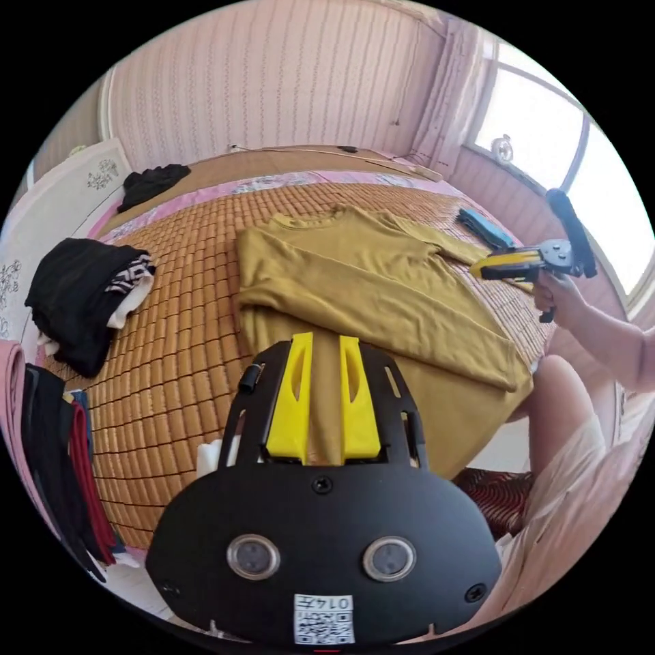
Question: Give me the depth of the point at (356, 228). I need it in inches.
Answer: 15.6 inches

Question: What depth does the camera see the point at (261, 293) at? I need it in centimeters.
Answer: 24.9 centimeters

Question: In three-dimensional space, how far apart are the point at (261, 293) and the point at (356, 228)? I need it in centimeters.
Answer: 28.1 centimeters

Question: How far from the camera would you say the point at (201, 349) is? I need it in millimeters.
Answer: 224 millimeters

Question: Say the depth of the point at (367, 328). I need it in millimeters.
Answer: 261 millimeters

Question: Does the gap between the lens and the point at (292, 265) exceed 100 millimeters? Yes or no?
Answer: Yes

